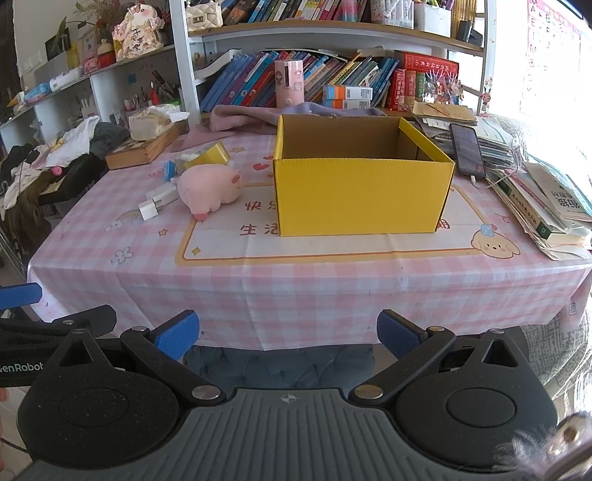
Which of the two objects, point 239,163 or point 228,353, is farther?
point 228,353

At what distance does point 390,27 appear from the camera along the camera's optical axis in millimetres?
551

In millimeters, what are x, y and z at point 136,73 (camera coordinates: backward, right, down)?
(-884, -638, -735)

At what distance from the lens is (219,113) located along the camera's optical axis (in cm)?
70.7

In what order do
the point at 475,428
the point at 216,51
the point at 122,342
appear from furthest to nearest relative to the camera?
the point at 216,51, the point at 122,342, the point at 475,428

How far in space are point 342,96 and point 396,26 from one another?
0.934 ft

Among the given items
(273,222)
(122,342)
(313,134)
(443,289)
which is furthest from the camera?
(313,134)

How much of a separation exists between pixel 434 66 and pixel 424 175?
27.69 inches

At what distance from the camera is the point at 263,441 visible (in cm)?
4.2

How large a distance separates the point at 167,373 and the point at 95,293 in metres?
0.45

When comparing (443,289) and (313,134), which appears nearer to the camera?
(443,289)

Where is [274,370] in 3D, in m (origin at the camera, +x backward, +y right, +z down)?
(-0.900, -0.042, 0.432)

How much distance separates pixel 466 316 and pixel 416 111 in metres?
0.53

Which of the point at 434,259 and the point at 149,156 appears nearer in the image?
the point at 434,259

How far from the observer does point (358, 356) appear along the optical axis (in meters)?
0.92

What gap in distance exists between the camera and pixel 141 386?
5.3 cm

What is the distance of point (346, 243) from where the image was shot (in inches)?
14.74

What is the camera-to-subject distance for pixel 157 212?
44.8 centimetres

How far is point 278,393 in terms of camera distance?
0.06m

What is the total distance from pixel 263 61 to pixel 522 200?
0.79m

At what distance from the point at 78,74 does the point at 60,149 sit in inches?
15.17

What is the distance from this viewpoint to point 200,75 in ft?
2.30

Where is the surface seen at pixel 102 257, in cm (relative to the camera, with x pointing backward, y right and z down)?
(-37.7, -29.8, 1.8)
